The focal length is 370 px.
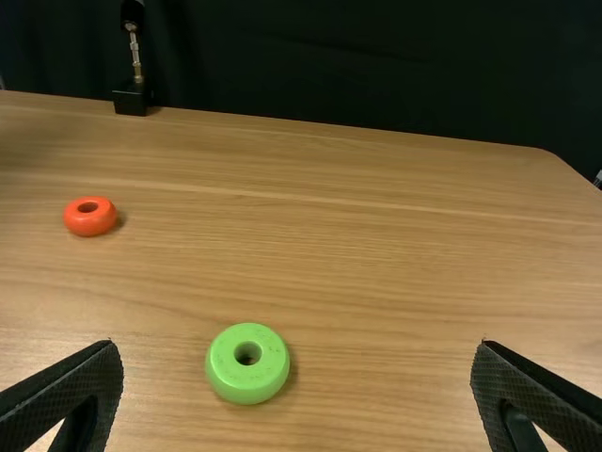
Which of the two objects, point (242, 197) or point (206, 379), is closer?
point (206, 379)

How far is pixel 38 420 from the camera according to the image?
0.067 meters

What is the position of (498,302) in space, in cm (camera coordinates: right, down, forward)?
(17.8, 6.6, 31.8)

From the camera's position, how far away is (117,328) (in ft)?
0.841

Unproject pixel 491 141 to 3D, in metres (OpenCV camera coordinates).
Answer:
(0.349, -0.153, 0.643)

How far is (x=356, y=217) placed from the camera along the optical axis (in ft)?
1.310

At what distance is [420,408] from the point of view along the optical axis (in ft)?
0.768

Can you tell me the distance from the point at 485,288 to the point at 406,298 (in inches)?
3.23

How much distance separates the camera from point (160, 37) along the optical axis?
56.3 centimetres

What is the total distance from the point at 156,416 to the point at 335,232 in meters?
0.228

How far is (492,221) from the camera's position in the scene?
424 mm

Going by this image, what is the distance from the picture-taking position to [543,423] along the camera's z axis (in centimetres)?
6.8

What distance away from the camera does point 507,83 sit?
0.589 metres

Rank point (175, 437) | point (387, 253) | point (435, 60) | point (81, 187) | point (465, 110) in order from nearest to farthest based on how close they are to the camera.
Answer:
point (175, 437)
point (387, 253)
point (81, 187)
point (435, 60)
point (465, 110)

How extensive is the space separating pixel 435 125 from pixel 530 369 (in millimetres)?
627

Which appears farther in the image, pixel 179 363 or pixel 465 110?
pixel 465 110

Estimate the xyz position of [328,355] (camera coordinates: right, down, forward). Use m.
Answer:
(0.024, 0.090, 0.258)

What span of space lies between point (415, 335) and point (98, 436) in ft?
0.795

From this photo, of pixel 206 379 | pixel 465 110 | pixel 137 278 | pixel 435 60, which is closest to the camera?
pixel 206 379

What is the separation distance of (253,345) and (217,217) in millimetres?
167

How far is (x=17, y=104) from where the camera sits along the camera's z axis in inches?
21.01

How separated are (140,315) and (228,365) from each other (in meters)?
0.088
